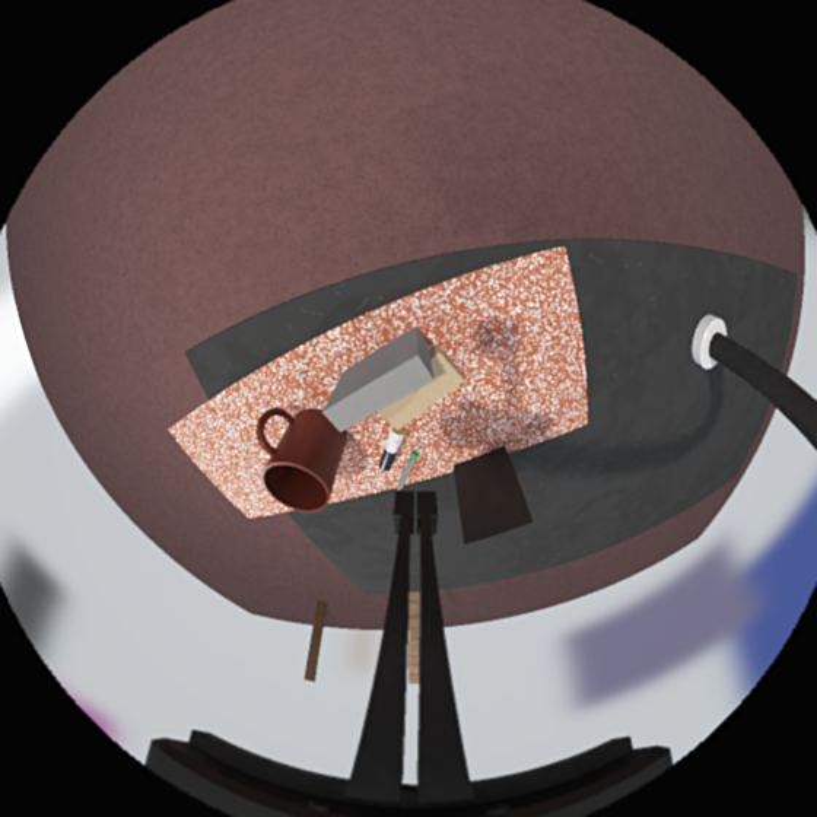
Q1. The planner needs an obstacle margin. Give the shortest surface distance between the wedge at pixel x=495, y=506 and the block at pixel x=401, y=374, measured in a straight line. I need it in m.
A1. Approx. 0.17 meters.

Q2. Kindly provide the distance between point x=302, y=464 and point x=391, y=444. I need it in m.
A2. Approx. 0.12 meters.

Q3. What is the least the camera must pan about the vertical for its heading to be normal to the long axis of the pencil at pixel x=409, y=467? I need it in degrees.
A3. Approx. 72 degrees.

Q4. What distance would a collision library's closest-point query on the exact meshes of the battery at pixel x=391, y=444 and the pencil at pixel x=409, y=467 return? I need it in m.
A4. Approx. 0.02 meters.

